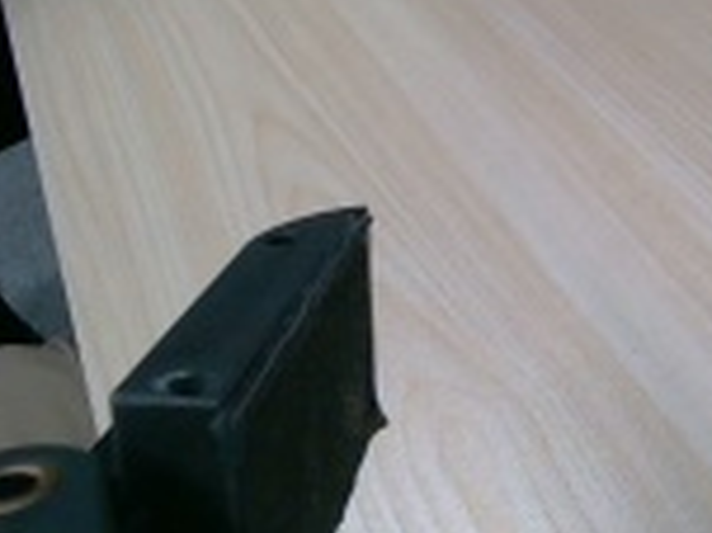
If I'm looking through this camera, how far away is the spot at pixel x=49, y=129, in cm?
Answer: The camera is 36.5 centimeters from the spot at pixel x=49, y=129.
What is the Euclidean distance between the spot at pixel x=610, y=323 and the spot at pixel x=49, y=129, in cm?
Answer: Best guess: 23.0 centimeters.
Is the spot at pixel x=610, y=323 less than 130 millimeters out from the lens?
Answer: no
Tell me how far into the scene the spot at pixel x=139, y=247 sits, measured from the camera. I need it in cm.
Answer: I'd say 29.6 centimeters.
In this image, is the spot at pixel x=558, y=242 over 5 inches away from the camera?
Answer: yes
